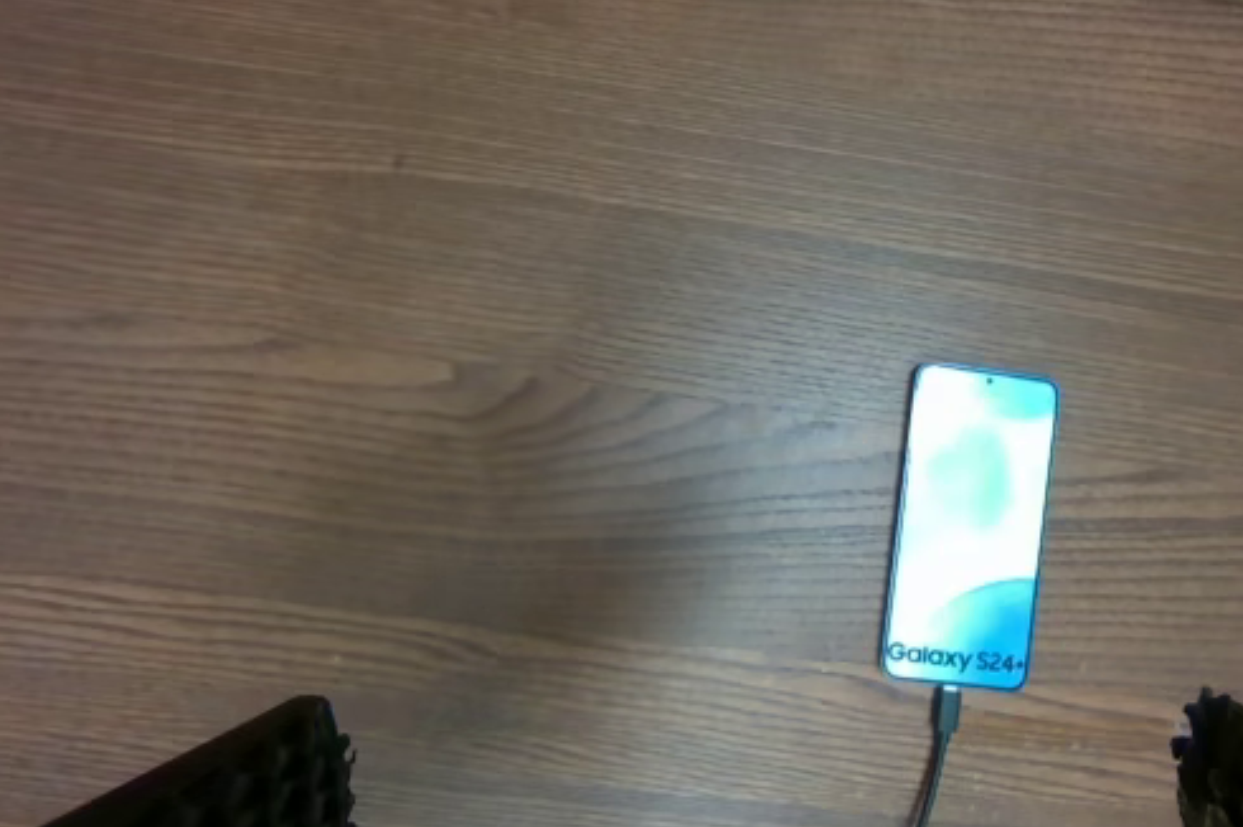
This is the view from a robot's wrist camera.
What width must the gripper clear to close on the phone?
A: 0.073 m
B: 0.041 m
A: 0.073 m
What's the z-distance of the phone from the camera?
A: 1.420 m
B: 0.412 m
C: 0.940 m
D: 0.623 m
B: 0.412 m
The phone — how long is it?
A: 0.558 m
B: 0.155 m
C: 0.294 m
B: 0.155 m
